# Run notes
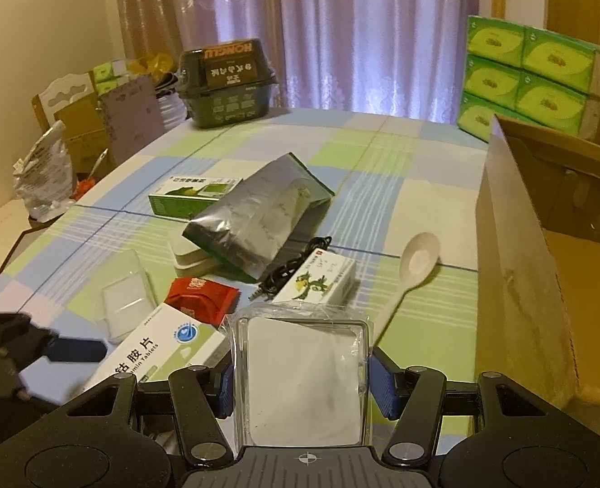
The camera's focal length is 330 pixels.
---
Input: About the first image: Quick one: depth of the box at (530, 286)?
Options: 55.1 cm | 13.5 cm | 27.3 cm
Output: 13.5 cm
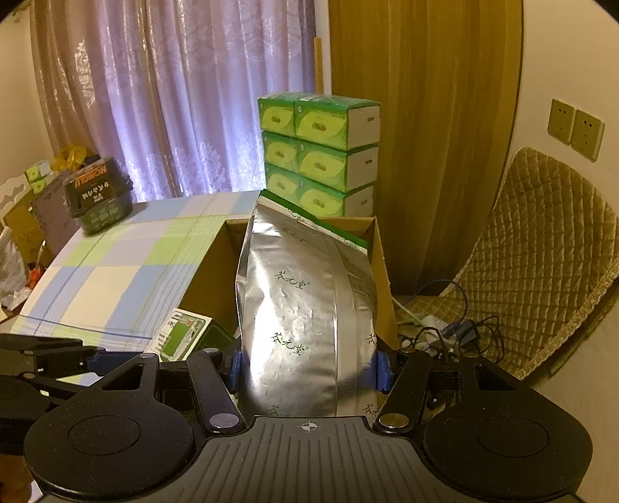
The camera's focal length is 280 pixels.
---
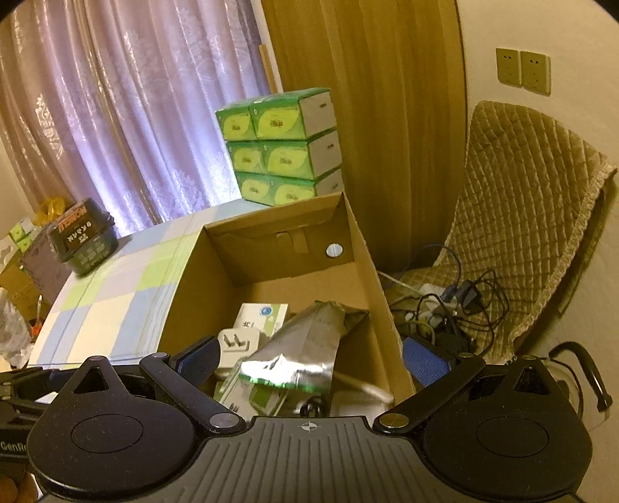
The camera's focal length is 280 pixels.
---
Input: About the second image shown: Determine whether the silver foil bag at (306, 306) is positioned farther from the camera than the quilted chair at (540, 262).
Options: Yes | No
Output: No
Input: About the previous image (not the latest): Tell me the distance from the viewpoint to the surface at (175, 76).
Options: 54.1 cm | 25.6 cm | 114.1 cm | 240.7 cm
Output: 114.1 cm
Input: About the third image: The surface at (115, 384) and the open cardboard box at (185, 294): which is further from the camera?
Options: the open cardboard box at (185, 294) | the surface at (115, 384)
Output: the open cardboard box at (185, 294)
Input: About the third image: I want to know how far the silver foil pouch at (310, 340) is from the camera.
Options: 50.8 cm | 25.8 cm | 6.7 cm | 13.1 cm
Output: 25.8 cm
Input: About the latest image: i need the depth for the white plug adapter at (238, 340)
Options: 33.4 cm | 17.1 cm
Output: 33.4 cm
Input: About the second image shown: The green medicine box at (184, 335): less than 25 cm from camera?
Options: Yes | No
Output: Yes
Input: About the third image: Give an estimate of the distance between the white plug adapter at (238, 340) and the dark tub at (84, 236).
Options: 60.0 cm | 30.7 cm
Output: 60.0 cm
